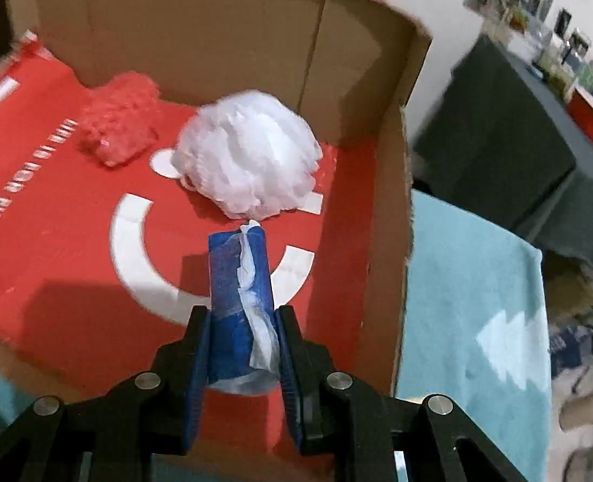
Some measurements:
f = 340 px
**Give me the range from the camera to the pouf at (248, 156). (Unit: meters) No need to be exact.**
0.19

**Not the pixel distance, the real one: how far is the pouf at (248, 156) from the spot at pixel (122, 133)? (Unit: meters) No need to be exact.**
0.10

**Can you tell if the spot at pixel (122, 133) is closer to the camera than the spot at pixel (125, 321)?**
nope

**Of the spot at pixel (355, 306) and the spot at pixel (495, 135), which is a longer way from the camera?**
spot at pixel (495, 135)

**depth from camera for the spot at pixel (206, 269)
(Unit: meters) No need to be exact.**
0.20

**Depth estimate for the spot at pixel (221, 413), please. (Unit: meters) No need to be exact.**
0.15

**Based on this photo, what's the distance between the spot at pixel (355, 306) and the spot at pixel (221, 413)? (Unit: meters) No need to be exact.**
0.09

